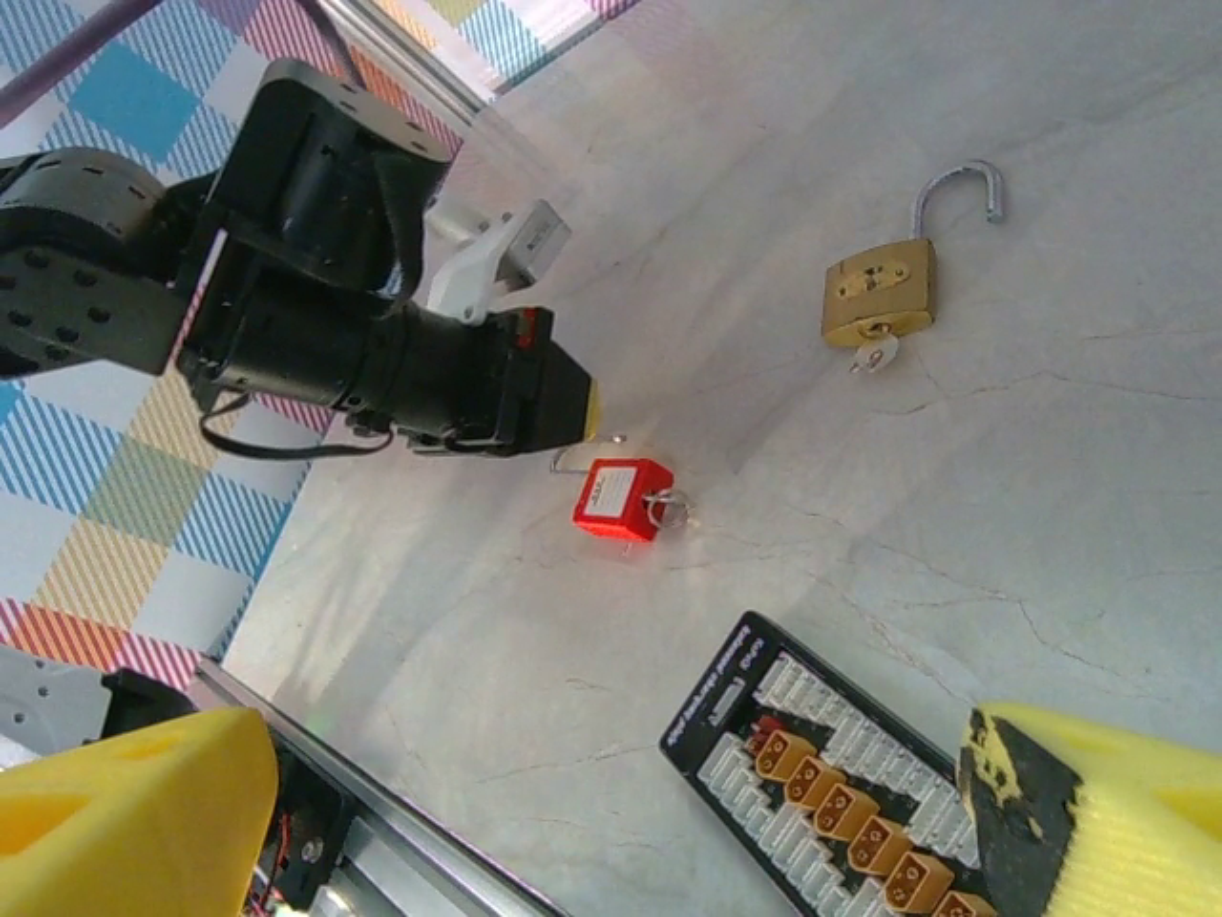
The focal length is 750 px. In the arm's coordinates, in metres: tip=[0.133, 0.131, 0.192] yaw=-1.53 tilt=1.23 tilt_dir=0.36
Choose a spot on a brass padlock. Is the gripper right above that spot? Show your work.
Brass padlock: at (881, 291)
Going straight down, the gripper lands at: (1067, 894)
Offset right in the image ≈ 0.009 m, after correcting for the viewing angle (in raw pixels, the point is left of the landing spot)
Offset up in the image ≈ 0.224 m
Image right, in the arm's axes = (cos(yaw), sin(yaw)) = (cos(-1.53), sin(-1.53)) = (0.041, -0.999)
Image up, in the arm's axes = (-sin(yaw), cos(yaw)) = (0.999, 0.041)
Move = offset right * image right + offset up * image up = 0.009 * (0.041, -0.999) + 0.224 * (0.999, 0.041) = (0.224, 0.000) m
Goal = tip + move = (0.133, 0.131) + (0.224, 0.000) = (0.357, 0.131) m
Length of the move = sqrt(0.224^2 + 0.000^2) = 0.224 m
Lined up (within 0.02 m)? 0.224 >= 0.02, so no
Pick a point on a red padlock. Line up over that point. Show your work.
Red padlock: at (621, 488)
Going straight down, the gripper lands at: (1067, 894)
Offset right in the image ≈ -0.138 m
Offset up in the image ≈ 0.191 m
Image right, in the arm's axes = (cos(yaw), sin(yaw)) = (cos(-1.53), sin(-1.53)) = (0.041, -0.999)
Image up, in the arm's axes = (-sin(yaw), cos(yaw)) = (0.999, 0.041)
Move = offset right * image right + offset up * image up = -0.138 * (0.041, -0.999) + 0.191 * (0.999, 0.041) = (0.185, 0.146) m
Goal = tip + move = (0.133, 0.131) + (0.185, 0.146) = (0.318, 0.277) m
Length of the move = sqrt(0.185^2 + 0.146^2) = 0.236 m
Lined up before moving (within 0.02 m)? 0.236 >= 0.02, so no
